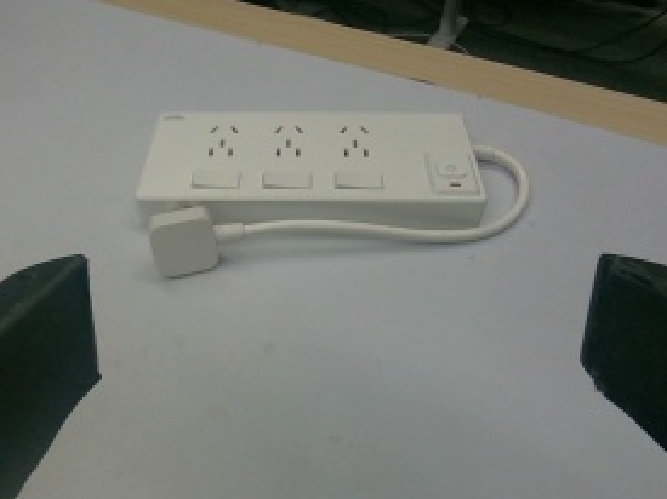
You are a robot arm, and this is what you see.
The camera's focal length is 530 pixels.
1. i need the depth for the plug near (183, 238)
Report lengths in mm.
Around 294 millimeters.
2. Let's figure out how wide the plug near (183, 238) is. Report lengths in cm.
Around 3.5 centimeters.
